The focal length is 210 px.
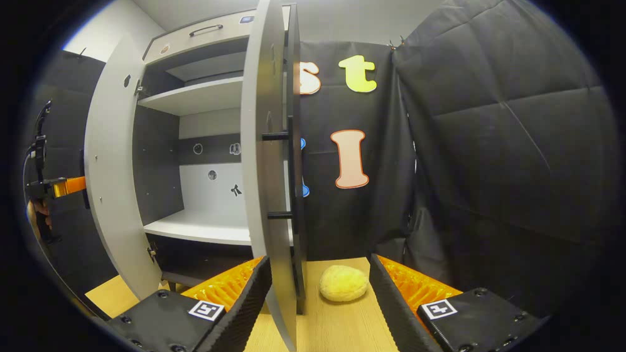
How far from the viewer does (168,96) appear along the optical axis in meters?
0.288

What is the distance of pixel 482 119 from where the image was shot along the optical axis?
28.6 cm

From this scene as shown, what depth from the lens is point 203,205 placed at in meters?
0.470

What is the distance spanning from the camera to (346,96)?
0.602 meters

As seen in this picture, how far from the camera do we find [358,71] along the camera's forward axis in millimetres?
599

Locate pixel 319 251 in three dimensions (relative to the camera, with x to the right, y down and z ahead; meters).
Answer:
(0.021, 0.288, 0.628)

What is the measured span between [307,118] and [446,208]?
50.0cm

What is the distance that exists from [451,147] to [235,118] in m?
0.529

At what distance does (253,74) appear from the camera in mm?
109

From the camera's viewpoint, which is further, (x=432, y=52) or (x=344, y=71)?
(x=344, y=71)

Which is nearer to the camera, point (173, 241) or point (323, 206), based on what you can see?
point (173, 241)

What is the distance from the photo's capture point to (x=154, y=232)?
30.4 centimetres

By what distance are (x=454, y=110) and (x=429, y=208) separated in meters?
0.316

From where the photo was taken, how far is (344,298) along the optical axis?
13.81 inches

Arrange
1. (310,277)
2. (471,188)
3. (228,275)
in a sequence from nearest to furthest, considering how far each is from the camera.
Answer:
(228,275), (471,188), (310,277)

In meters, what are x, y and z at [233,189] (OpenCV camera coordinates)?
(-0.198, 0.037, 0.471)

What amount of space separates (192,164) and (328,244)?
1.629ft
